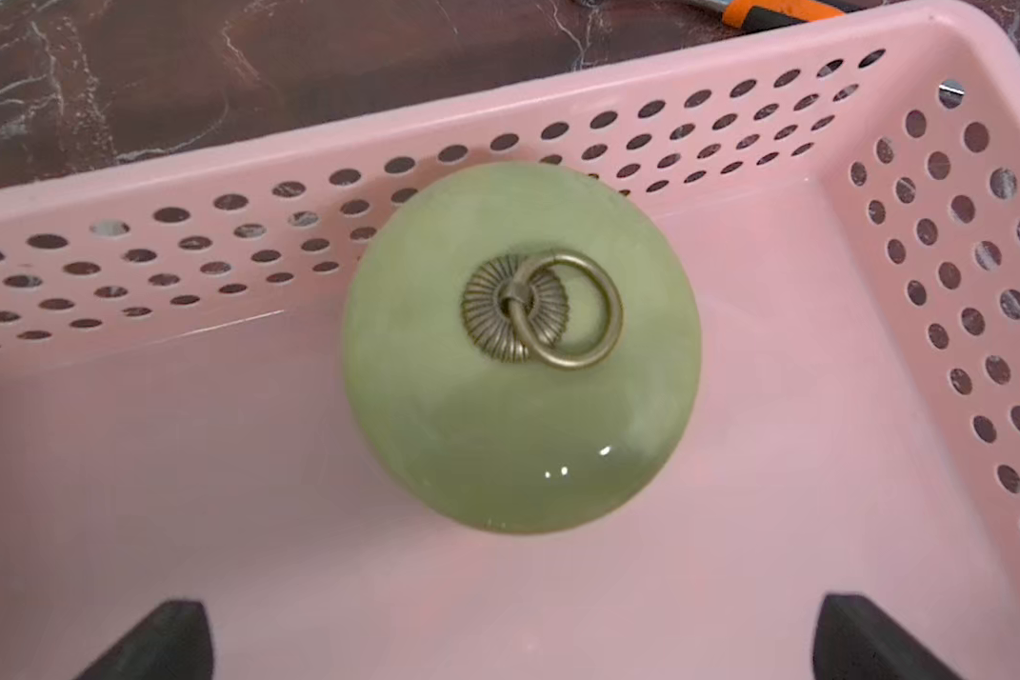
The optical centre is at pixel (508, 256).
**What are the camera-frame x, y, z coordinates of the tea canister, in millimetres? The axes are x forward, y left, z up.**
(126, 4, -34)

